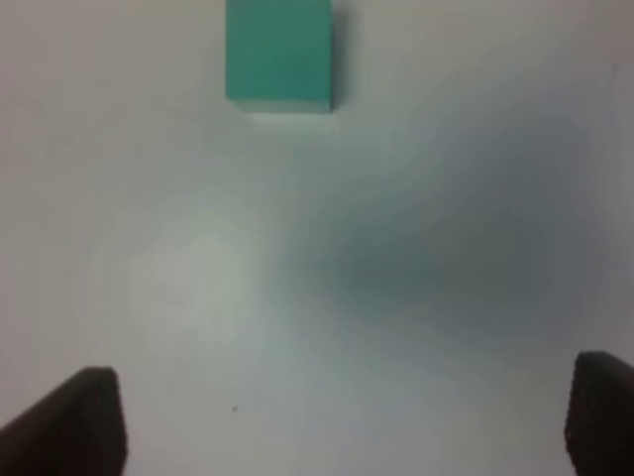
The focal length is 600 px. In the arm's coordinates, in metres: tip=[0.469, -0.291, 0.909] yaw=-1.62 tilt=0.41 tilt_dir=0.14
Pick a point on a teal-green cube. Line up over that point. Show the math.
Teal-green cube: pixel (278, 39)
Going straight down, the gripper lands at: (339, 308)
Error right in the picture ≈ -0.023 m
Error up in the picture ≈ 0.107 m
Picture right, in the arm's axes = (cos(yaw), sin(yaw)) = (cos(-1.62), sin(-1.62)) = (-0.049, -0.999)
Picture up, in the arm's axes = (-sin(yaw), cos(yaw)) = (0.999, -0.049)
Move = error right · picture right + error up · picture up = -0.023 · (-0.049, -0.999) + 0.107 · (0.999, -0.049) = (0.108, 0.018) m
Goal = tip + move = (0.469, -0.291) + (0.108, 0.018) = (0.577, -0.273) m
Length of the move = √(0.108² + 0.018²) = 0.109 m
Lined up to begin with (within 0.02 m)? 0.109 ≥ 0.02, so no
